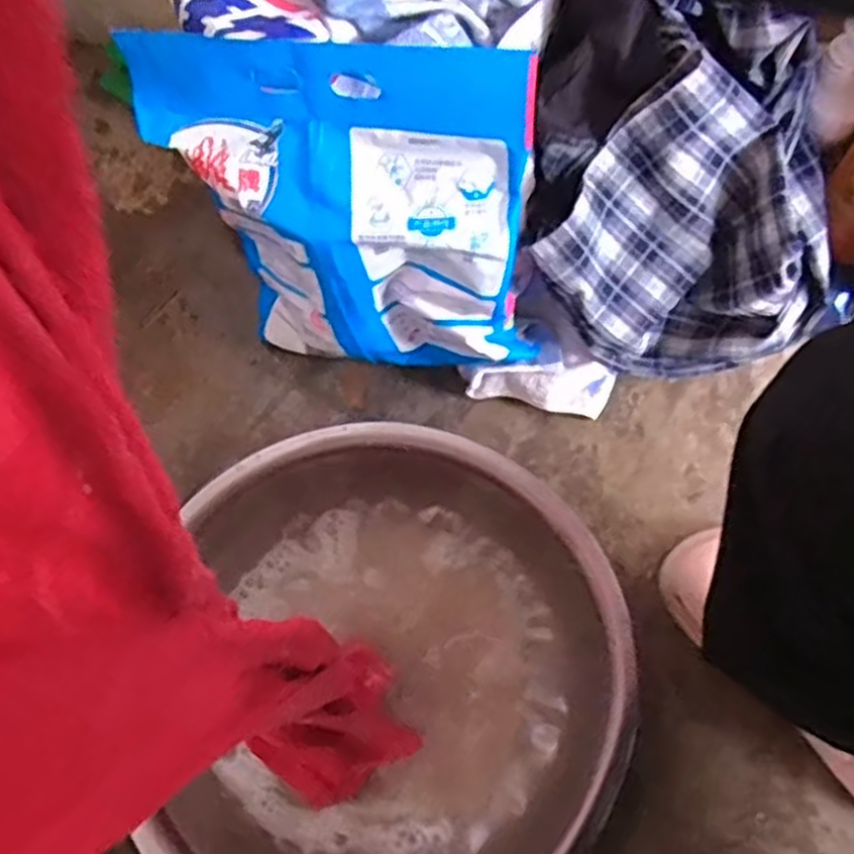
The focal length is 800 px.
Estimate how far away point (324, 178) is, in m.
0.531
